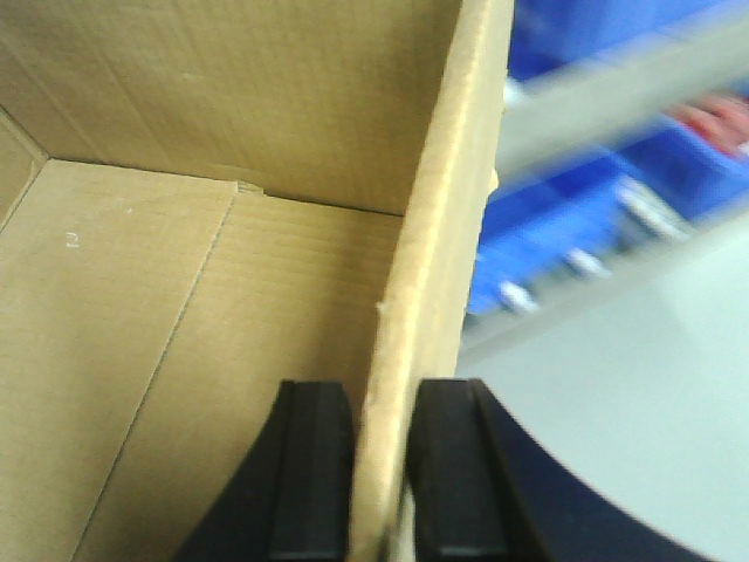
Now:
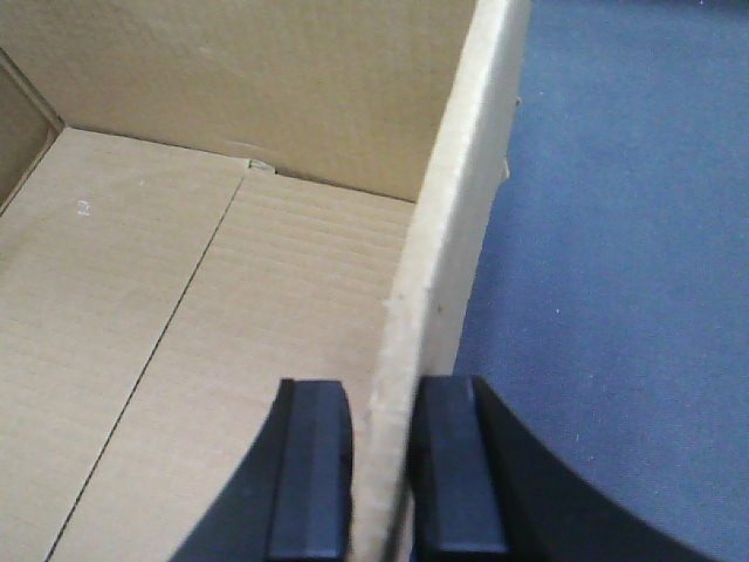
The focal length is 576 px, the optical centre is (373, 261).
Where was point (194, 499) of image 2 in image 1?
hidden
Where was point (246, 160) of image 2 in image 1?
[234, 183]
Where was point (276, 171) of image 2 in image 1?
[265, 192]
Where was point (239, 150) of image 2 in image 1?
[228, 173]
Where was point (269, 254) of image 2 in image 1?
[263, 280]
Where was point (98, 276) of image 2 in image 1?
[90, 309]
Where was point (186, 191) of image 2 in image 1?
[176, 217]
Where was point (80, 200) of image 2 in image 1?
[68, 232]
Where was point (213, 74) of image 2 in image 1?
[198, 101]
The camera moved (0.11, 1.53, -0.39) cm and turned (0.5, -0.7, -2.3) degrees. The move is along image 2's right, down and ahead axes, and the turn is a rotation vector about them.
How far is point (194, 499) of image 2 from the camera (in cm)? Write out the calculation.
Same point in image 1: hidden, so can't triangulate
Depth by eye ≈ 27.4 cm
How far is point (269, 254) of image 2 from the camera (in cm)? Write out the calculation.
Same point in image 1: (263, 280)
Lens distortion: small
With the camera's turn undone = (263, 280) rotated by (-0.5, 0.7, 2.3) degrees = (269, 281)
Disparity in y = 281 - 254 = 27 px
Pixels from centre = 281 - 261 = 20 px
Depth = (focal length * move down - pixels from centre * move ahead) / disparity = (576 * 1.53 - 20 * (-0.39)) / 27 = (881.28 - (-7.8)) / 27 = 889.08 / 27 = 32.9 cm
